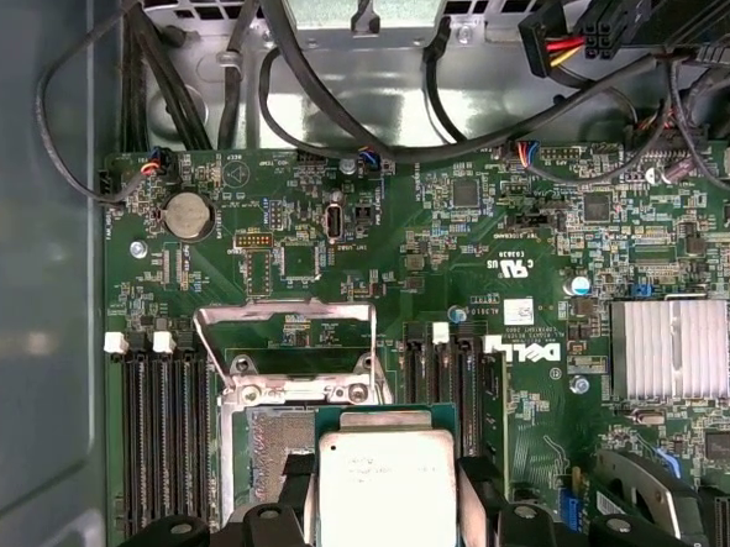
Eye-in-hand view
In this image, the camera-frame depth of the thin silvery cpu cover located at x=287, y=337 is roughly 21.6 cm.
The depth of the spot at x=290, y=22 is 14.1 cm.
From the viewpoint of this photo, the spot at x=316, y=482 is 14.1 cm away.
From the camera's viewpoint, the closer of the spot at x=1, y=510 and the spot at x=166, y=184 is the spot at x=1, y=510.
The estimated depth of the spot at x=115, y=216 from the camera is 21.8 cm.
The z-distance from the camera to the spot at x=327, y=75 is 23.4 cm.
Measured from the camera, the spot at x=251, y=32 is 23.2 cm away.
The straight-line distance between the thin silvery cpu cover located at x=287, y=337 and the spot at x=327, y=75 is 12.5 cm.
